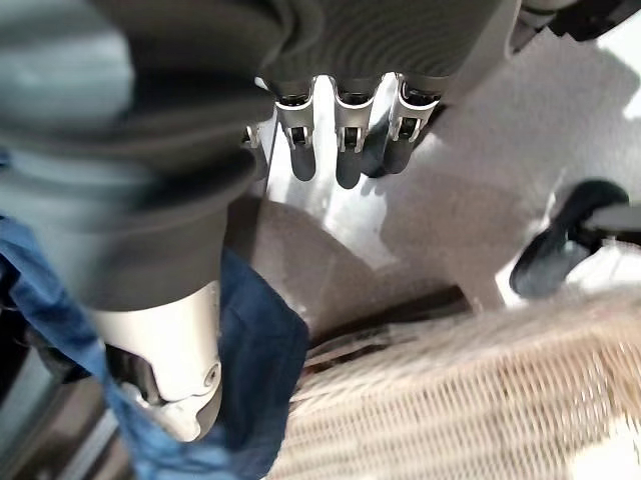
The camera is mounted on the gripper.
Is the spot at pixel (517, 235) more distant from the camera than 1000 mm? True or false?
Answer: False.
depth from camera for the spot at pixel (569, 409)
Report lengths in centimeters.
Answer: Roughly 26.7 cm.
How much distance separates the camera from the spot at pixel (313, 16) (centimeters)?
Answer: Roughly 6.1 cm.
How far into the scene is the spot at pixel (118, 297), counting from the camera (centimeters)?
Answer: Roughly 6.8 cm.
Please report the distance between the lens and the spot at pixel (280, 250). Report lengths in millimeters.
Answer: Roughly 601 mm.
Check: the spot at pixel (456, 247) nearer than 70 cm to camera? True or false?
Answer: True.
